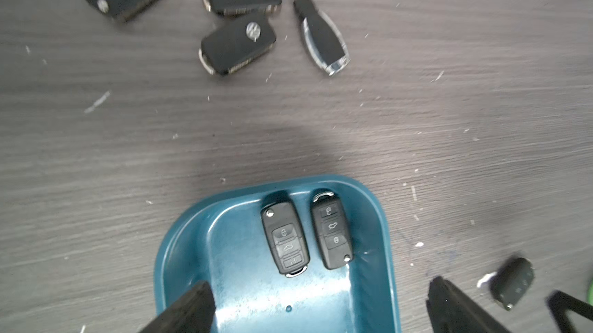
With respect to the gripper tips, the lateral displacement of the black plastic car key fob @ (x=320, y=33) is 0.4 cm right.
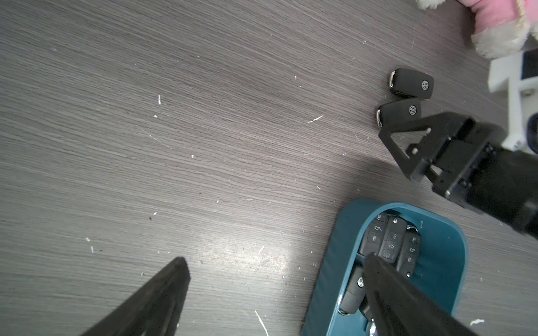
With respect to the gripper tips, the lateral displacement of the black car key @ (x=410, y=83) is 19.0 cm right.
